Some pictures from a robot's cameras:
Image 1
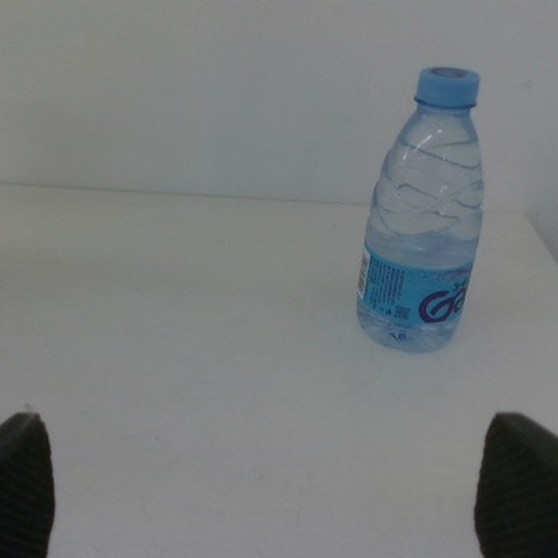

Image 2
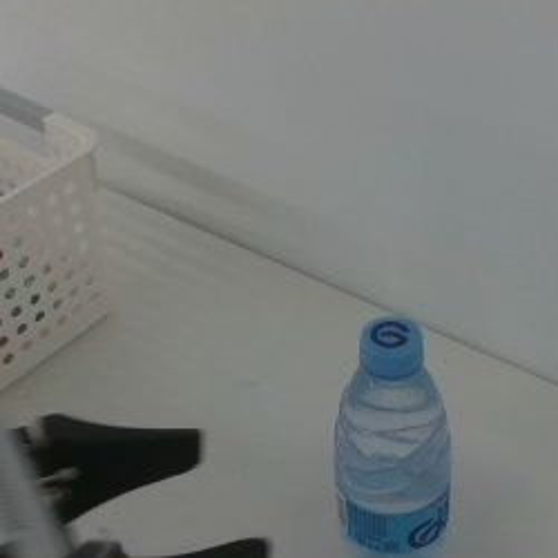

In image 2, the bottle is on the right.
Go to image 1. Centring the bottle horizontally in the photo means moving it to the left.
